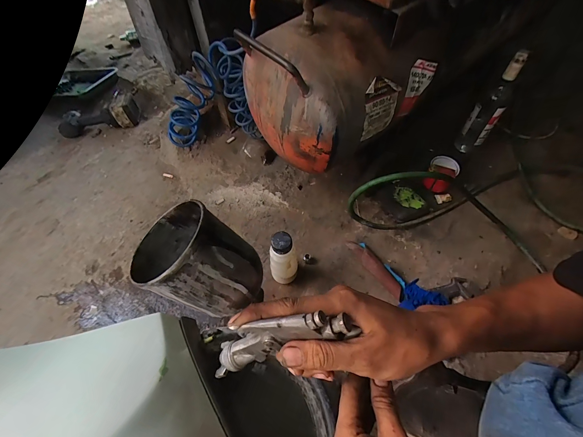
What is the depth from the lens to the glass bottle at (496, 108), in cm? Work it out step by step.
Edge pixels: (528, 51), (459, 152)
True size parallel to the image plane ~ 33.4 cm
Apparent size = sqrt((528 - 459)**2 + (152 - 51)**2) = 122 px
Focal length ~ 280 px
Distance = focal length * true size / apparent size = 280 * 33.4 / 122 = 76.7 cm
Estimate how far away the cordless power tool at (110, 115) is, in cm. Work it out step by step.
Edge pixels: (58, 126), (140, 111)
True size parallel to the image plane ~ 31.6 cm
Apparent size = sqrt((140 - 58)**2 + (126 - 111)**2) = 83 px
Distance = focal length * true size / apparent size = 280 * 31.6 / 83 = 106.6 cm
